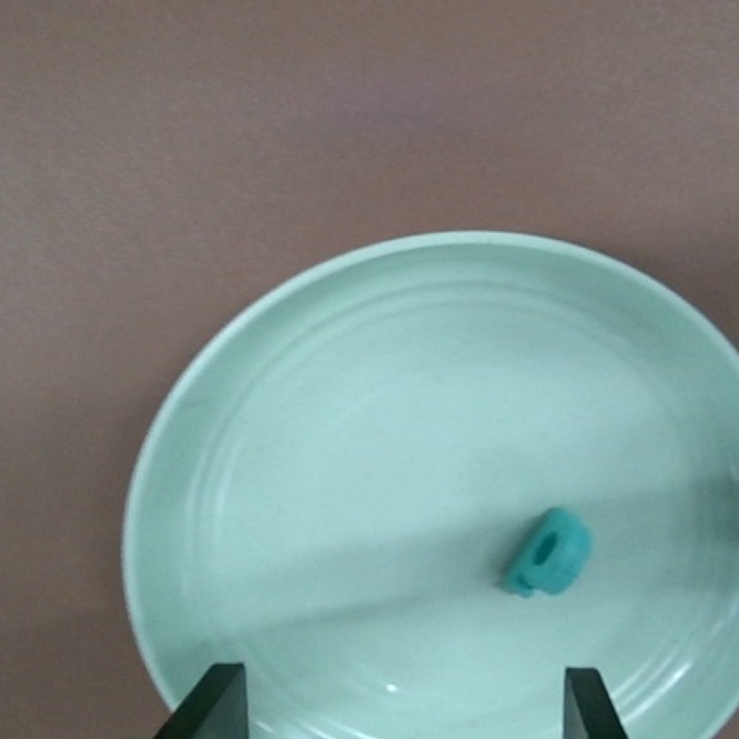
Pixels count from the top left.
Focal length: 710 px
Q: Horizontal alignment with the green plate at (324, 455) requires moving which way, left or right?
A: Looks like left.
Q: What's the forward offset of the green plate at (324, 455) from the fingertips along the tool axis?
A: Roughly 0.059 m.
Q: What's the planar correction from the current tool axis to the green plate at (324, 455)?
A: It's 0.029 m left and 0.048 m up.
